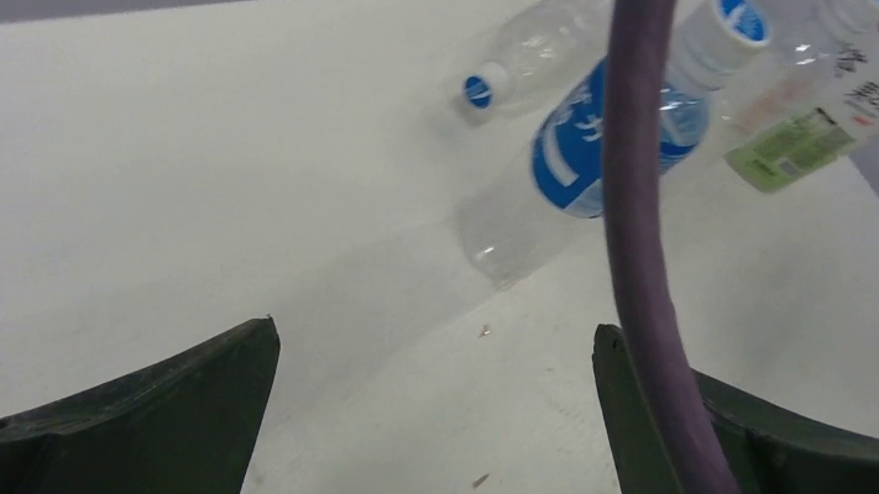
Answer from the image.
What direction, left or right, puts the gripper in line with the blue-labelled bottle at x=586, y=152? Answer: Right.
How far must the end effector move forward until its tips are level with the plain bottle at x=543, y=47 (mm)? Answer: ~353 millimeters.
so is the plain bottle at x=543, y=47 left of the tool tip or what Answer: No.
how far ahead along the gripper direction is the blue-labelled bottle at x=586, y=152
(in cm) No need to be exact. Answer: ~12 centimeters.
